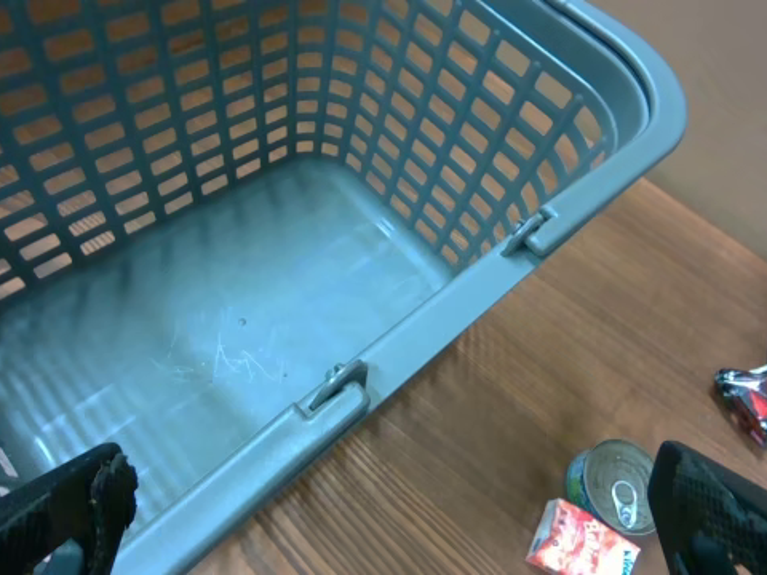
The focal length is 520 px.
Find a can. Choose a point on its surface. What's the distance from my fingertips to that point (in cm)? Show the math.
Where the fingertips would meet: at (386, 472), depth ≈ 9.5 cm
Can: at (609, 470), depth ≈ 42.5 cm
Forward = object depth − fingertip depth = 42.5 − 9.5 = 33.0 cm
Right of the fingertips ≈ 18.1 cm
Down from the fingertips ≈ 11.6 cm
Total distance = √(forward² + right² + down²) = √(33.0² + 18.1² + 11.6²) = 39.4 cm
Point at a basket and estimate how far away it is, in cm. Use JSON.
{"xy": [226, 192], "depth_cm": 47.5}
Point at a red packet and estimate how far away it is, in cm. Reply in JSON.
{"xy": [577, 548], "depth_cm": 38.9}
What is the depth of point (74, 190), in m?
0.36
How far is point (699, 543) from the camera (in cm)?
8.1
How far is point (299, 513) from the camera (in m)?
0.39
